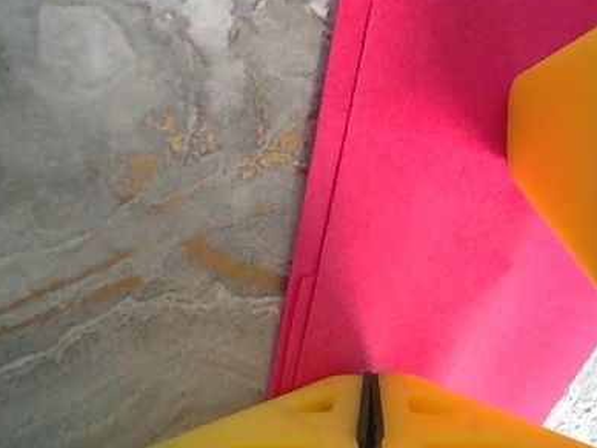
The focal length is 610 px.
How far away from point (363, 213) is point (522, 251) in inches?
1.45

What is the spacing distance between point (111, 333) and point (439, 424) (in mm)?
40

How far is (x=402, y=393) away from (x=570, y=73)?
0.047 m

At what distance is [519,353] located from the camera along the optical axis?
0.116 meters

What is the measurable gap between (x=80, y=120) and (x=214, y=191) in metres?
0.017

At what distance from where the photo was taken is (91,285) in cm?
6.9

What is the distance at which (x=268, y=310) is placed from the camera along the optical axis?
0.272 feet

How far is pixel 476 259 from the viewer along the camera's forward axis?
3.90 inches

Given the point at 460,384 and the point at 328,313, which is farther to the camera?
the point at 460,384

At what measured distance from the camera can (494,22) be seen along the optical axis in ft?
0.283

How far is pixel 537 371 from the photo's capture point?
0.400ft

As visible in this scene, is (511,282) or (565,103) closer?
(565,103)

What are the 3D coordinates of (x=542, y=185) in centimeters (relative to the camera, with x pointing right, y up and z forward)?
(3.3, 0.5, 7.8)

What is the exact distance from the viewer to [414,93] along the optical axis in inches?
3.28

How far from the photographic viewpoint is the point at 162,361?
3.02 inches

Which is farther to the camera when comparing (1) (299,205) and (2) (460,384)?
(2) (460,384)

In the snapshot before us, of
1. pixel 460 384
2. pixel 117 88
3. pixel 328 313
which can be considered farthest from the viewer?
pixel 460 384

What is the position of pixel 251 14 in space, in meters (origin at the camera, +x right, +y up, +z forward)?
(-0.005, 0.024, 0.070)

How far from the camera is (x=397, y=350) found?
0.096 m

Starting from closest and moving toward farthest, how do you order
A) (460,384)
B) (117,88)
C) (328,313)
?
(117,88)
(328,313)
(460,384)

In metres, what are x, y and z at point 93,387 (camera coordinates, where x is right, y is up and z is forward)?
(-0.023, -0.018, 0.073)

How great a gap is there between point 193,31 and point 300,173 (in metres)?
0.023

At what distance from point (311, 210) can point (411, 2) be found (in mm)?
31
